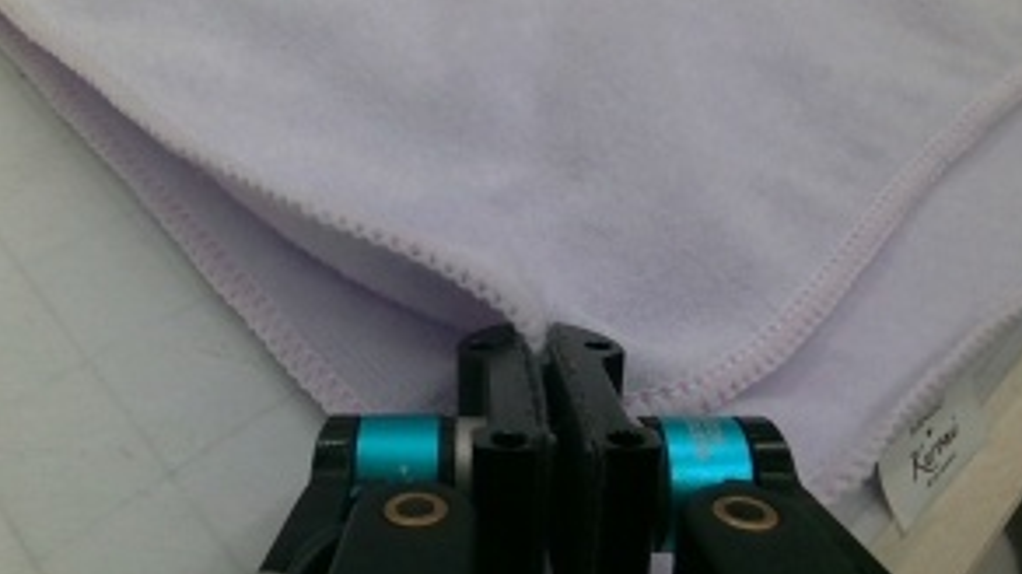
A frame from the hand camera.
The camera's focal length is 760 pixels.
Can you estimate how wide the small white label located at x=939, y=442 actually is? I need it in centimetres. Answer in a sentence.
The physical width of the small white label located at x=939, y=442 comes out to 1.1 centimetres.
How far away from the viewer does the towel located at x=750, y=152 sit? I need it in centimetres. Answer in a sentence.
In camera coordinates, the towel located at x=750, y=152 has a depth of 15.9 centimetres.
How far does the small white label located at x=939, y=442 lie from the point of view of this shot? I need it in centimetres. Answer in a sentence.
The small white label located at x=939, y=442 appears at a camera distance of 12.8 centimetres.
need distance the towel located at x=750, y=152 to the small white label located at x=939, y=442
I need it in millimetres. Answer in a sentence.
Measured in 3D, the distance from the towel located at x=750, y=152 to the small white label located at x=939, y=442 is 68 millimetres.
